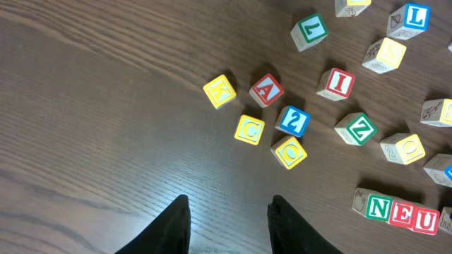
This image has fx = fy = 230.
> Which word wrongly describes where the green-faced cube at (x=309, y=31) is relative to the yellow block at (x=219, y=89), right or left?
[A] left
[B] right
[A]
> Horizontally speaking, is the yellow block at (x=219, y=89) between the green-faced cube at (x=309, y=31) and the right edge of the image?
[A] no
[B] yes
[A]
